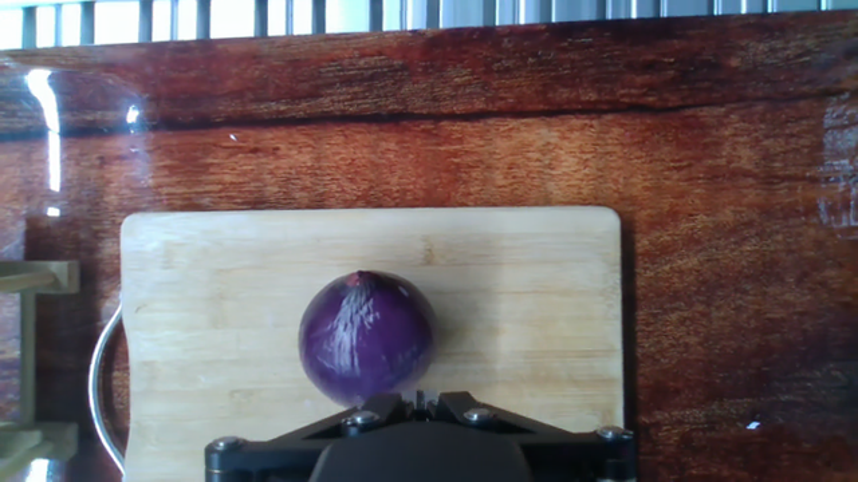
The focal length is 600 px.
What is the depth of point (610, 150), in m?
0.432
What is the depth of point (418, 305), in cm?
35.6
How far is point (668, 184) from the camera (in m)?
0.433
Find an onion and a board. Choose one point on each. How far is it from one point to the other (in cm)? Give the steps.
Onion: at (368, 334), depth ≈ 33.9 cm
Board: at (538, 295), depth ≈ 41.2 cm
Gap in the image plane ≈ 10.9 cm
Depth gap = 41.2 - 33.9 = 7.3 cm
Total distance = sqrt(gap in the image plane^2 + depth gap^2) = sqrt(10.9^2 + 7.3^2) = 13.1 cm
